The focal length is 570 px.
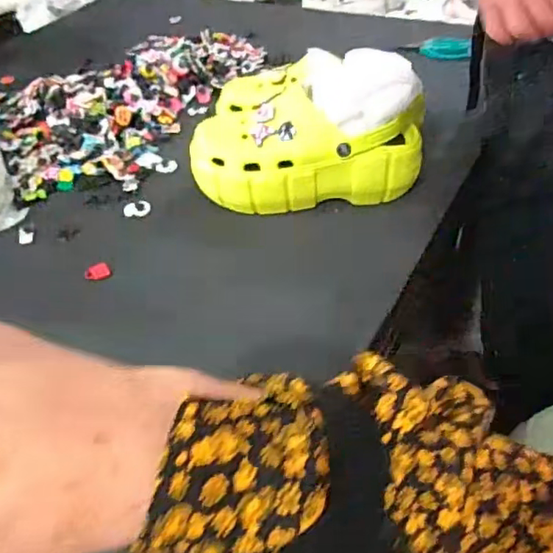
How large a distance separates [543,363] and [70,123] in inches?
27.67

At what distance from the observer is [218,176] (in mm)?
645

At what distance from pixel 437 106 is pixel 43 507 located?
3.418 ft

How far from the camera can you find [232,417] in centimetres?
17.5

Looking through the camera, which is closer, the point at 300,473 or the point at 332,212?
the point at 300,473

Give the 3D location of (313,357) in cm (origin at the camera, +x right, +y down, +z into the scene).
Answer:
(4.5, 9.9, 69.4)

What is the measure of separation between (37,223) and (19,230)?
0.021m

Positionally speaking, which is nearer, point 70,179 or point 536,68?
point 536,68

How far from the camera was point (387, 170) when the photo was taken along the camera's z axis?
636 mm

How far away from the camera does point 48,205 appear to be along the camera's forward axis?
70.1 cm

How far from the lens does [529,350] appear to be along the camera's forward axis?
0.690 meters

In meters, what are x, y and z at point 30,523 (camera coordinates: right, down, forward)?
(-0.064, 0.064, 0.149)

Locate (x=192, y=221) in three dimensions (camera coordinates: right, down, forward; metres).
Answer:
(-0.099, -0.065, 0.676)

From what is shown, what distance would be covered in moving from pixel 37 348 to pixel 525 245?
62.4 centimetres

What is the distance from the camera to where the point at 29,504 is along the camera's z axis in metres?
0.148

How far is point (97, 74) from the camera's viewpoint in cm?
91.3

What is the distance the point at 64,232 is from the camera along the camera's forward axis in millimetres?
660

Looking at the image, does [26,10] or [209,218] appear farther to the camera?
[26,10]

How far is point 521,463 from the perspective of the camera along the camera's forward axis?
0.703 feet

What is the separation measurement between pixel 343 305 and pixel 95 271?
296 mm

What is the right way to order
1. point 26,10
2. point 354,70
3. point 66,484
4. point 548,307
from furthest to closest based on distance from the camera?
point 26,10 > point 548,307 > point 354,70 > point 66,484

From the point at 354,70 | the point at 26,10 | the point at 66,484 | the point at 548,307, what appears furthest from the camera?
the point at 26,10

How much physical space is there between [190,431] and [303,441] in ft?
0.114
